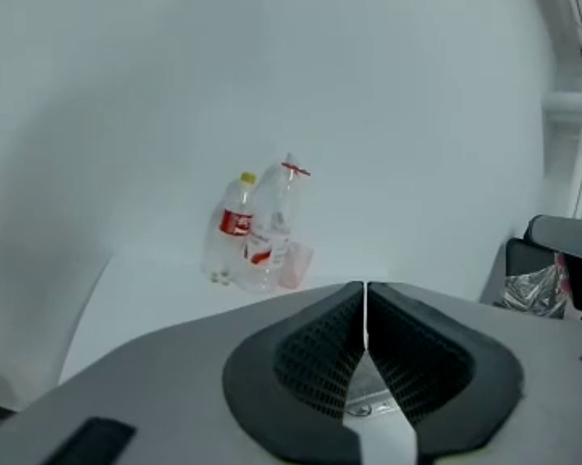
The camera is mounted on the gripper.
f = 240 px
Input: Compute the depth of the point at (497, 25) in camera coordinates. In inches, please. Round it.
Output: 23 inches
Input: Compute the depth of the point at (351, 10) in camera coordinates. In inches, please. Round it.
Output: 17 inches
Input: Compute the depth of the point at (149, 125) in camera coordinates. In inches, please. Round it.
Output: 17 inches
Input: Compute the depth of the point at (304, 267) in camera coordinates. In inches, please. Round it.
Output: 24 inches
Input: Compute the depth of the point at (487, 41) in camera coordinates. In inches, please. Round it.
Output: 23 inches
Input: Compute the depth of the point at (196, 102) in camera coordinates. In inches, please. Round it.
Output: 17 inches
